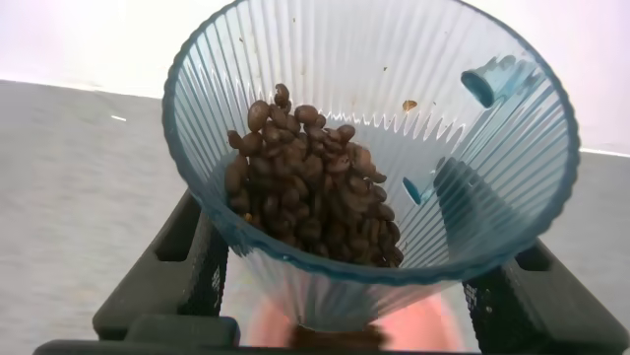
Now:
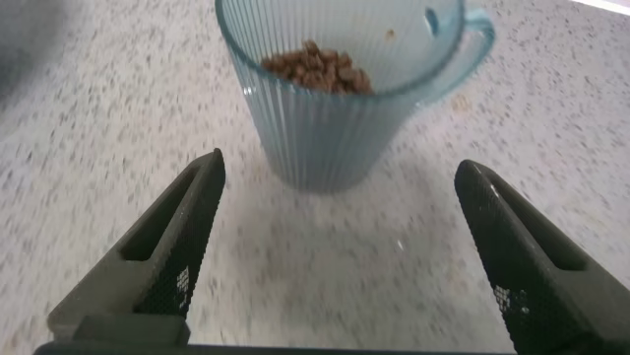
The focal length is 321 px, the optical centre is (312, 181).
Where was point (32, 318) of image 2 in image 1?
out of view
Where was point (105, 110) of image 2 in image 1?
out of view
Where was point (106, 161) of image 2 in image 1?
out of view
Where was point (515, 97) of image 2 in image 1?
[162, 180]
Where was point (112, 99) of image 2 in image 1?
out of view
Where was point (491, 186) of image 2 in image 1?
on the gripper
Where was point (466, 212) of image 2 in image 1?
on the gripper
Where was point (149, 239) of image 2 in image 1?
on the gripper
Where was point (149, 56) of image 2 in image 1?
out of view
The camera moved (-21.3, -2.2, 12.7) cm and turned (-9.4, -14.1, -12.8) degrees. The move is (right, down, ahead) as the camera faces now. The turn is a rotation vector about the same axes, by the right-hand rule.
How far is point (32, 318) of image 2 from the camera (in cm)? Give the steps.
Same point in image 1: out of view, so can't triangulate
Depth ≈ 16.3 cm
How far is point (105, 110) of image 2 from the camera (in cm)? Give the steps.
Same point in image 1: out of view, so can't triangulate
Depth ≈ 20.9 cm
